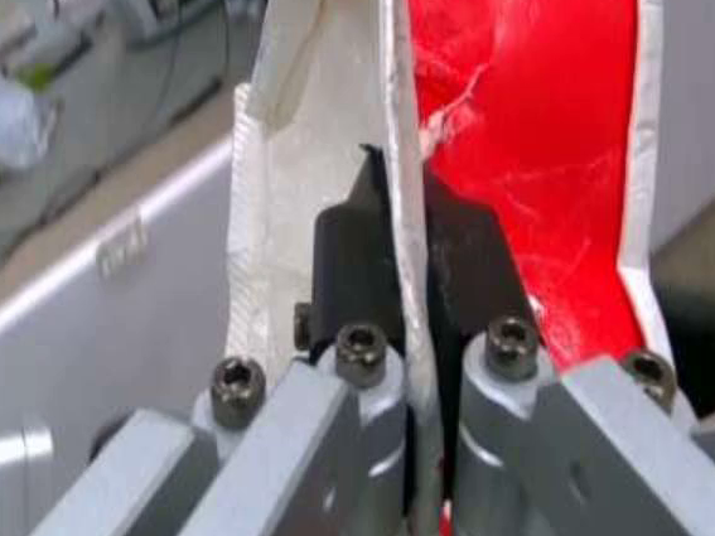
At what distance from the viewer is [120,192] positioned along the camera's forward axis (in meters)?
1.706

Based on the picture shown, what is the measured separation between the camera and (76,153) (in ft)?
6.562

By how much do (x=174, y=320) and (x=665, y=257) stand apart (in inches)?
25.43

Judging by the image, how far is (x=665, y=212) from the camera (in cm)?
80.6

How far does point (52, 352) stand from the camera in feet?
1.805

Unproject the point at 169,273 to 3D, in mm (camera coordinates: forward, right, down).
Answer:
(563, -173, 3)

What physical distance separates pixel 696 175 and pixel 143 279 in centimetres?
69.5

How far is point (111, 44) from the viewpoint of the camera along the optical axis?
2.617m

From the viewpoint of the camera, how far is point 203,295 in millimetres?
588

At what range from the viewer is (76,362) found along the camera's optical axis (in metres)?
0.563

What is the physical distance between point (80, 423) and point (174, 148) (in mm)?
1242

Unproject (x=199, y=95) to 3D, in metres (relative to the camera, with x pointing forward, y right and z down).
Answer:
(1.904, -0.500, -0.412)

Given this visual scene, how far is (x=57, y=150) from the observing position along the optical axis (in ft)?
6.828

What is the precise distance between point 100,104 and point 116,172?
52.5 cm

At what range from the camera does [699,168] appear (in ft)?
2.644

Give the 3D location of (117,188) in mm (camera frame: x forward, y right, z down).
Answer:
(1724, -684, -172)
